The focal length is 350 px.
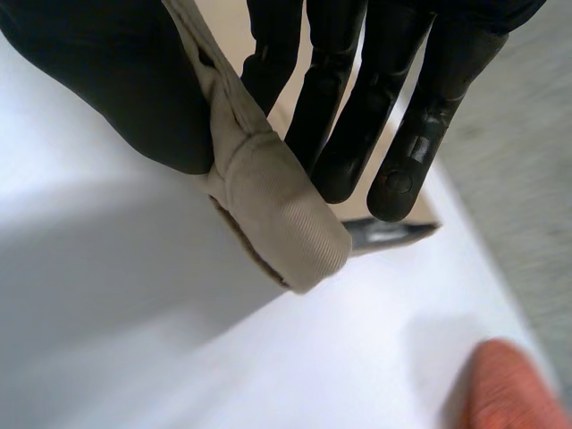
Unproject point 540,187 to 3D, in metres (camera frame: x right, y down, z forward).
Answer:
(0.400, -0.038, 0.542)

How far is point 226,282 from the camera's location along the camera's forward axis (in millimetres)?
215

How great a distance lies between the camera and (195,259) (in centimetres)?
20.7

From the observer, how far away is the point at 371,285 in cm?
31.5

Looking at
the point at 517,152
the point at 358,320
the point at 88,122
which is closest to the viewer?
the point at 88,122

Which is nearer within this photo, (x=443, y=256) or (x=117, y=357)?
(x=117, y=357)

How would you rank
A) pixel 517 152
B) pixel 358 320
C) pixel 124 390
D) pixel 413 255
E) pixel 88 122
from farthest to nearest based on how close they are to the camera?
pixel 517 152 → pixel 413 255 → pixel 358 320 → pixel 88 122 → pixel 124 390

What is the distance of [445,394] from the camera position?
32.3cm

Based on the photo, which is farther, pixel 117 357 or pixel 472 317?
pixel 472 317

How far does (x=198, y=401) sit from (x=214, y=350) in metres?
0.026

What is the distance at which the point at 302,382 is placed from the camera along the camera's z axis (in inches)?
8.73

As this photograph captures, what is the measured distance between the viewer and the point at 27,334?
5.58 inches

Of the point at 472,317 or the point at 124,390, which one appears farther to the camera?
the point at 472,317

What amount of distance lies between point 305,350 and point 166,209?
5.06 inches

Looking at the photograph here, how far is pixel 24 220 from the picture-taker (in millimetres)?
157

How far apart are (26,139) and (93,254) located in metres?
0.066

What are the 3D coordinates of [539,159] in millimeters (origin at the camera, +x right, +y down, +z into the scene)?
(394, -80, 536)

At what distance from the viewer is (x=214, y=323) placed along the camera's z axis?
0.652 feet

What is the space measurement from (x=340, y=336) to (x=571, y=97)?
50.8 cm

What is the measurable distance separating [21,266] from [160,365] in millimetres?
76

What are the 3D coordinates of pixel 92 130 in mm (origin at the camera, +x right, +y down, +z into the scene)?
(-108, -46, 198)

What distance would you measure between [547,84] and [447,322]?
1.291 ft

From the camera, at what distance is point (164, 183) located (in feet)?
0.706
